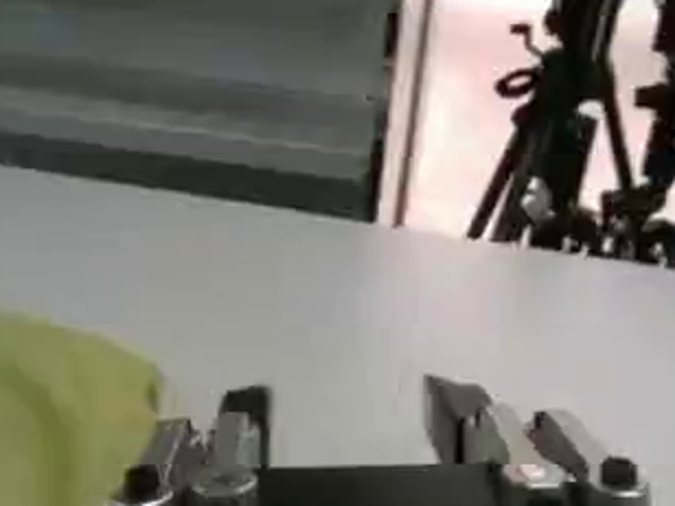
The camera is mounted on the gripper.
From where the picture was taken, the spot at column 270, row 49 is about 1.3 meters away.
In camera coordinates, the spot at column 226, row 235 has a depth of 0.5 meters.
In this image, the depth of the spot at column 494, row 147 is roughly 1.4 meters.
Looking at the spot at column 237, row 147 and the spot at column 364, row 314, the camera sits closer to the spot at column 364, row 314.
